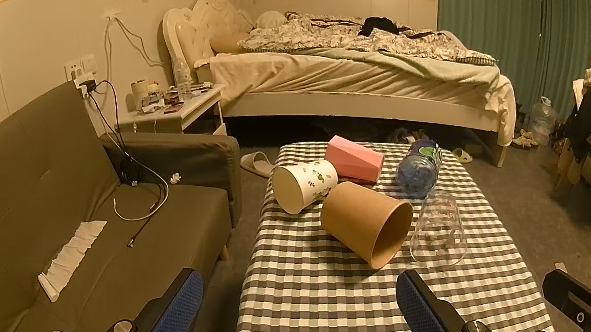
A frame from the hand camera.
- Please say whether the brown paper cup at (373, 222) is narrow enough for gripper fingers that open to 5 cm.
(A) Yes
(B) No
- B
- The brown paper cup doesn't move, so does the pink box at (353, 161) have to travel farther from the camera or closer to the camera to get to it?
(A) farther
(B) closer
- B
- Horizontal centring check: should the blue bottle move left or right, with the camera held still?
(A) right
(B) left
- B
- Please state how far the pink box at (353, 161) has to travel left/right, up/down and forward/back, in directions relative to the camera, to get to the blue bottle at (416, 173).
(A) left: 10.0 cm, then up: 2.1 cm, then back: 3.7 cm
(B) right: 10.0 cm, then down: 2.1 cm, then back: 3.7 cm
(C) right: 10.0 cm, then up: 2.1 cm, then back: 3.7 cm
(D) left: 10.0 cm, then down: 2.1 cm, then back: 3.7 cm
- B
